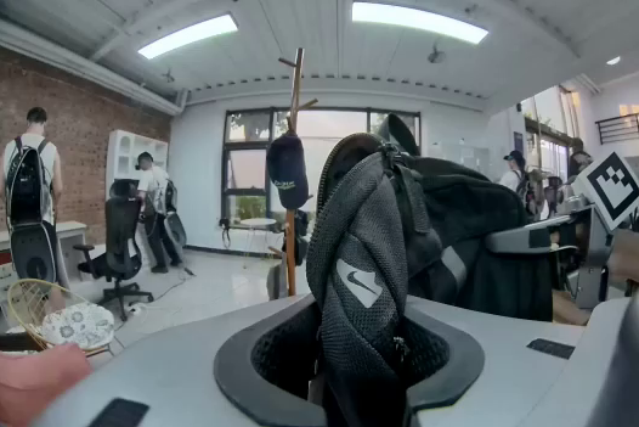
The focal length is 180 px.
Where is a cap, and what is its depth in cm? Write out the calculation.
Pixel: (284, 153)
Edge pixels: (282, 135), (291, 209)
Size in pixels = √((291 − 282)² + (209 − 135)²) = 75 px
True size ≈ 27.3 cm
Distance = focal length × true size / size in pixels = 180 × 27.3 / 75 = 65.5 cm
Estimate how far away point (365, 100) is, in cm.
278.9
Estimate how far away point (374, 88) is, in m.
2.570
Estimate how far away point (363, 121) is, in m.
3.023
